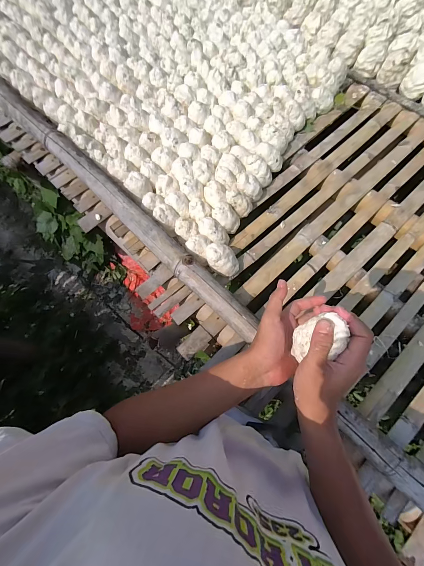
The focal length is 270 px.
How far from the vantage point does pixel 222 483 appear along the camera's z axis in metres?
0.226

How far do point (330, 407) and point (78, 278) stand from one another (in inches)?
58.56

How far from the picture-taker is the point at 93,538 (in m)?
0.159

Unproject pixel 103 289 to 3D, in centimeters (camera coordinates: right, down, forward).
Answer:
(-60.9, 3.6, 150.6)

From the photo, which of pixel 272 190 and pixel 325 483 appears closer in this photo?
pixel 325 483

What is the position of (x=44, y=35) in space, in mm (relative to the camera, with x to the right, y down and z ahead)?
(-580, -857, 934)

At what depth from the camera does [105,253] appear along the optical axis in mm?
1419

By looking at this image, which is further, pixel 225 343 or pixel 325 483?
pixel 225 343

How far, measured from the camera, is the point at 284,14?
39.67 inches

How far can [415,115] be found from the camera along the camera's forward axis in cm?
89.6

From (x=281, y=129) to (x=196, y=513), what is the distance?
0.907m

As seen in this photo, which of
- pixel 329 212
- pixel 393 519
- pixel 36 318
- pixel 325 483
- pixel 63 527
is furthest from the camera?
pixel 36 318

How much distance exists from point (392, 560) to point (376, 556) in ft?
0.068

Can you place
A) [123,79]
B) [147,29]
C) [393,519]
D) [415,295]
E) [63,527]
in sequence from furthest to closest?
[147,29]
[123,79]
[415,295]
[393,519]
[63,527]

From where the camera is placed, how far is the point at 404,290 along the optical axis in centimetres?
67.3

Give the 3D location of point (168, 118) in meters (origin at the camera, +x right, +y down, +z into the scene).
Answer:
(-0.133, -0.496, 0.814)

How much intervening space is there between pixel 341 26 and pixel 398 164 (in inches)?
21.98

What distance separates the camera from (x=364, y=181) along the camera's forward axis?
0.817 meters

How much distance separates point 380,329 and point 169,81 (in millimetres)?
951

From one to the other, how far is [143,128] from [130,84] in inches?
7.12

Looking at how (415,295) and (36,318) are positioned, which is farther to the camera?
(36,318)

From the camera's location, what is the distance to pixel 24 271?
1527 millimetres

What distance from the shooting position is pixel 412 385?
0.597 meters
